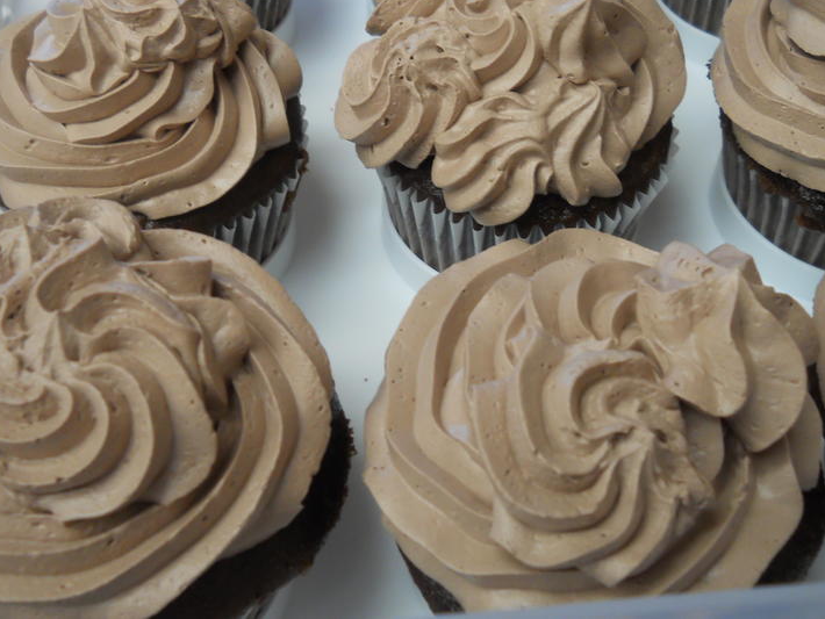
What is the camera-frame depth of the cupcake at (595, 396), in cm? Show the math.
Opposite edges: (365, 418), (822, 421)
Physical span across the line of sight ≈ 7.6 cm
Span in the image = √((822 − 365)² + (421 − 418)²) = 457 px
Focal length ≈ 1120 px
Distance from the camera = focal length × physical span / span in the image = 1120 × 7.6 / 457 = 18.6 cm
